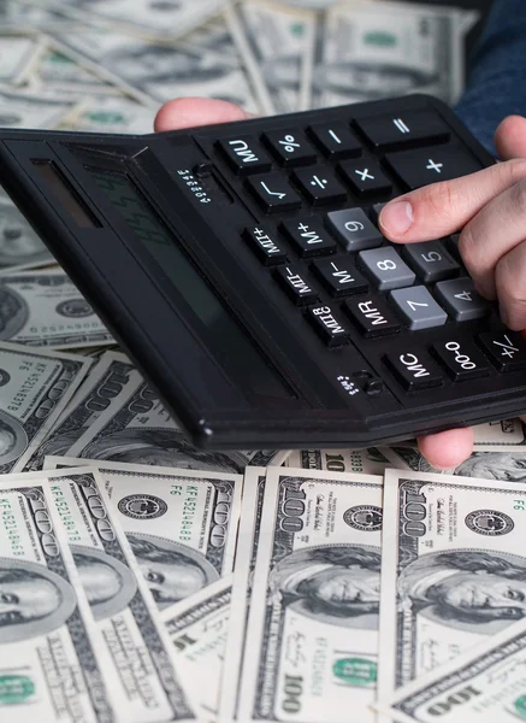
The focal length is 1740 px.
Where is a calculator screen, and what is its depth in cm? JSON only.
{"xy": [191, 287], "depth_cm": 75.5}
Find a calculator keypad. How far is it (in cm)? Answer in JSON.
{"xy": [354, 246], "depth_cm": 80.2}
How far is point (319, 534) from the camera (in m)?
0.76
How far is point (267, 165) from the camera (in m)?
0.83
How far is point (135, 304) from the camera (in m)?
0.72
